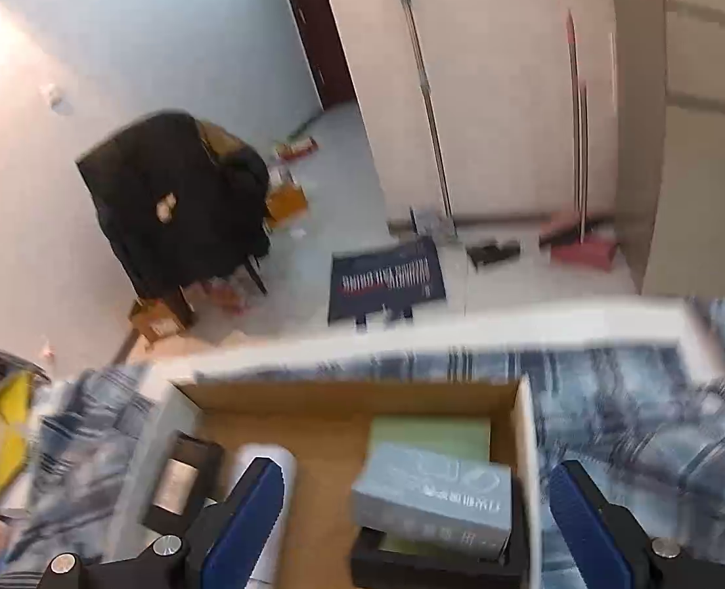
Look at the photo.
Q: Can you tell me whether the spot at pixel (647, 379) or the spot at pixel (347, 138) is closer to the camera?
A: The spot at pixel (647, 379).
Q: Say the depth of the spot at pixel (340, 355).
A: 0.30 m.
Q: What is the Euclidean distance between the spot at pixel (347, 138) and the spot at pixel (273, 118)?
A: 0.70 m.
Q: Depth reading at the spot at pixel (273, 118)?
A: 3.14 m.
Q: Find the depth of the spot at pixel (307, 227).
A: 2.05 m.
